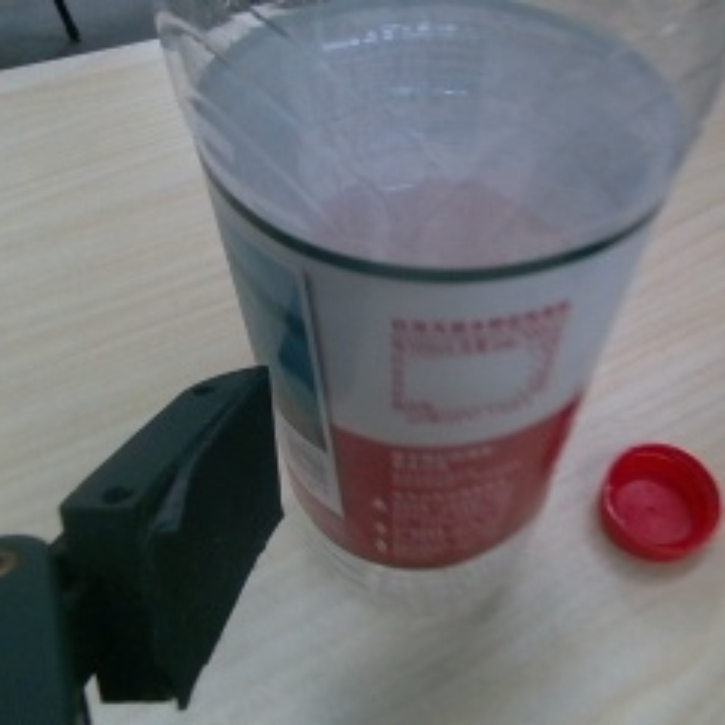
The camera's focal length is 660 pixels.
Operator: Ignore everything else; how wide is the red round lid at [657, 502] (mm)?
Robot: 32 mm wide.
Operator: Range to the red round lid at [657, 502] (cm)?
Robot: 19 cm, roughly.
